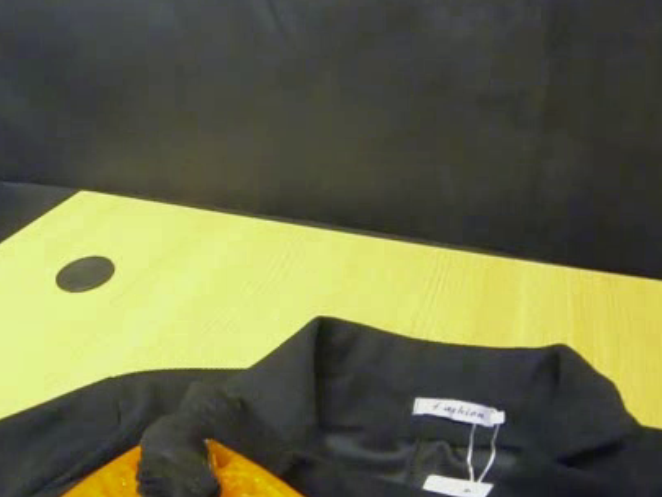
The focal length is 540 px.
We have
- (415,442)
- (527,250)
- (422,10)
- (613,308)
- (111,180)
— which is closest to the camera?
(415,442)

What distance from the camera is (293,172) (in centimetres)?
55.6

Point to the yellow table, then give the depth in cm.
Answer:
(273, 283), 39.6 cm

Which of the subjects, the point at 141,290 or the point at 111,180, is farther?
the point at 111,180

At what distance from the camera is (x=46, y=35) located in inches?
20.33

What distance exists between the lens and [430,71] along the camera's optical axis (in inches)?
17.91

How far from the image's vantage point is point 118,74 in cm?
53.3

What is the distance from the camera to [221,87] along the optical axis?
52.0cm

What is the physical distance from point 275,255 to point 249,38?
0.245m

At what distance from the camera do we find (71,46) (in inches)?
20.55

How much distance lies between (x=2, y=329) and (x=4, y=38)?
0.444 m

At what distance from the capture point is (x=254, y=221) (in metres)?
0.481

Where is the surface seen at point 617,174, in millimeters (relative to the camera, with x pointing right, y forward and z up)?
(269, 443, 74)

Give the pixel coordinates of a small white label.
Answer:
(455, 412)

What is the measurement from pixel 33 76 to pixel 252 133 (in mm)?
290

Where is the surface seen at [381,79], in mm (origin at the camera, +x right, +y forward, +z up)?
(54, 475, 172)

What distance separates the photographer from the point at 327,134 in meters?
0.521

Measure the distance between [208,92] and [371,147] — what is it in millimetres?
179

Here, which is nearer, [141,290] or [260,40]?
[141,290]
